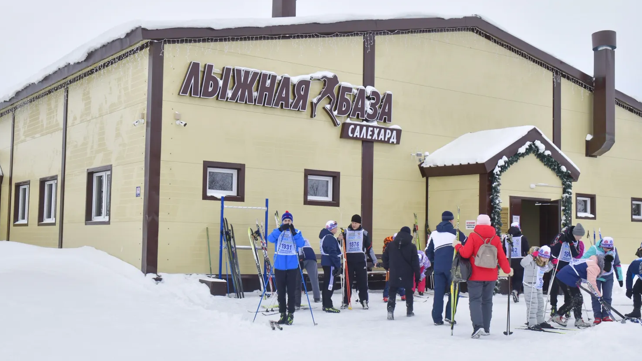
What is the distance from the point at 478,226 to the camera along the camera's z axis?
9528mm

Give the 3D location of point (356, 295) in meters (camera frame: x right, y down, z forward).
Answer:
(0.73, 2.36, 13.85)

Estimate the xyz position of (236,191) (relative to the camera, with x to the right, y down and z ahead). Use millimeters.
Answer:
(-1705, 220, 13434)

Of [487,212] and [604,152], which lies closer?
[487,212]

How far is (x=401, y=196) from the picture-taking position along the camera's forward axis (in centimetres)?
1584

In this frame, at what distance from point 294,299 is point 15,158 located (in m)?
12.5

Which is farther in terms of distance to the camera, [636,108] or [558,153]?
[636,108]

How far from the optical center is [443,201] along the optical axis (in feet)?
51.6

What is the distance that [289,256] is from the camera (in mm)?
9880

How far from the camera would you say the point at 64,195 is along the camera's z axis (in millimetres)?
15662

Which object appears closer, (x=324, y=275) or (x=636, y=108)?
(x=324, y=275)

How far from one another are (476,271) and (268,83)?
6.40m

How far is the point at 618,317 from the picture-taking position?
11.0 meters

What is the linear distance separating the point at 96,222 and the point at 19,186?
5.94 metres

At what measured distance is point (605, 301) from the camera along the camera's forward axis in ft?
33.3

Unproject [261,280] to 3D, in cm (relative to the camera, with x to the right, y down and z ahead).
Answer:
(-100, 167, 1121)

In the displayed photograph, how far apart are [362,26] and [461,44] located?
10.9ft

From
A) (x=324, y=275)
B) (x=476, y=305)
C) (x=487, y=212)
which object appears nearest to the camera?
(x=476, y=305)

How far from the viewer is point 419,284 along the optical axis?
45.6ft

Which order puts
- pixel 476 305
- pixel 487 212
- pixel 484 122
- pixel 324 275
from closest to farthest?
pixel 476 305, pixel 324 275, pixel 487 212, pixel 484 122

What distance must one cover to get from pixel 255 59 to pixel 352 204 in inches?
151

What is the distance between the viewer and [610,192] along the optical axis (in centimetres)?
1948

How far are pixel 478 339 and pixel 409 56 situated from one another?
8.99 metres
